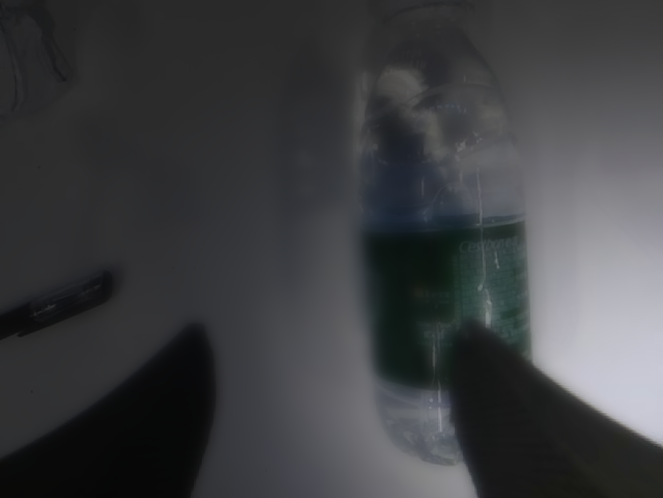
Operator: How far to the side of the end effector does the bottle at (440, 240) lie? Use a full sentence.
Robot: Measured sideways from the fingers, the position of the bottle at (440, 240) is 3.8 cm right.
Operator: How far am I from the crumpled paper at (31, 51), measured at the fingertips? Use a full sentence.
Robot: Measured from the fingertips, the crumpled paper at (31, 51) is 17.6 cm away.
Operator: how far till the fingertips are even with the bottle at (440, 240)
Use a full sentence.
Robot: The approach-axis offset between the TCP and the bottle at (440, 240) is 5.0 cm.
